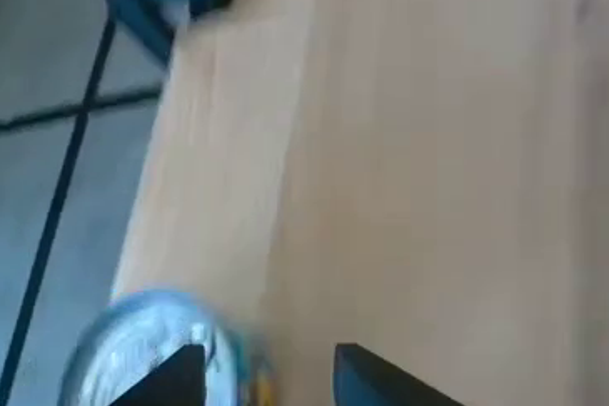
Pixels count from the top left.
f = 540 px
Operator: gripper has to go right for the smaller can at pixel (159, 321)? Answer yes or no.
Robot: no
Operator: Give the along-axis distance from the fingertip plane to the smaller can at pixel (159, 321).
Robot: The approach-axis offset between the TCP and the smaller can at pixel (159, 321) is 0.088 m.
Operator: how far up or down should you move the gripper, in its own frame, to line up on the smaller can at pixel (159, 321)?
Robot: The TCP, moving up or down in gripper coordinates to center on the smaller can at pixel (159, 321), needs to go 0.029 m down.
